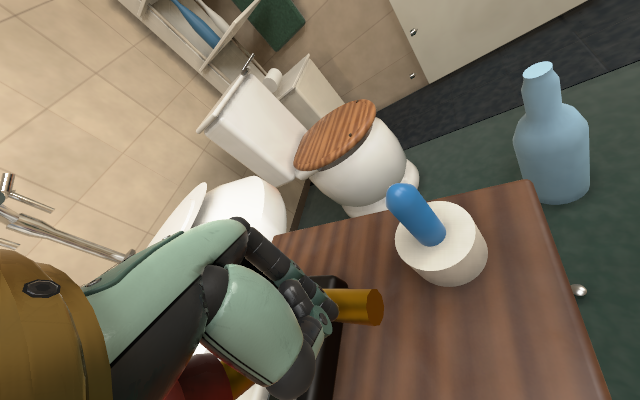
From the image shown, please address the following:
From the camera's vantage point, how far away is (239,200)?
567 mm

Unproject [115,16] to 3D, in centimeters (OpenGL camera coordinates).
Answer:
(-114.3, 102.6, -132.0)

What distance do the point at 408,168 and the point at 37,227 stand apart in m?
1.466

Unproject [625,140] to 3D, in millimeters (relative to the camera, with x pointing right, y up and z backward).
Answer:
(1131, 220, -874)

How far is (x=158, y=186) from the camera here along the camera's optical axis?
4.198 feet

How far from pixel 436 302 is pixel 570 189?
99.9 cm

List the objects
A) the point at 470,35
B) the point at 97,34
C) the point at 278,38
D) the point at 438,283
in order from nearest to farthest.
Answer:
the point at 438,283, the point at 97,34, the point at 470,35, the point at 278,38

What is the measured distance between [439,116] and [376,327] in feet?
5.481

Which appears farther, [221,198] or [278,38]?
[278,38]

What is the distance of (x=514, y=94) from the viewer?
50.59 inches

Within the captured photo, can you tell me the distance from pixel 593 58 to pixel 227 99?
1.730 metres

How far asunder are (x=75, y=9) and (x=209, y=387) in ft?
6.318

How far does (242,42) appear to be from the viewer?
1.899 m

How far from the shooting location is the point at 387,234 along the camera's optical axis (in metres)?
0.295

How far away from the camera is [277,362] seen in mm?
72

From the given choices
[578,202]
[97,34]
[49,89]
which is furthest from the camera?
[97,34]

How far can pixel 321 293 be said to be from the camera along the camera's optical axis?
0.132 metres

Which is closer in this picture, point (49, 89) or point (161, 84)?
point (49, 89)

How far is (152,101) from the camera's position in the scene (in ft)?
4.458

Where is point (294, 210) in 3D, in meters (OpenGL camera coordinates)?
(-0.215, -0.089, -1.990)

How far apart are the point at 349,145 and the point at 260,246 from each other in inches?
39.35

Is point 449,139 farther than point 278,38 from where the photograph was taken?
No

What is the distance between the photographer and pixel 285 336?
75 millimetres
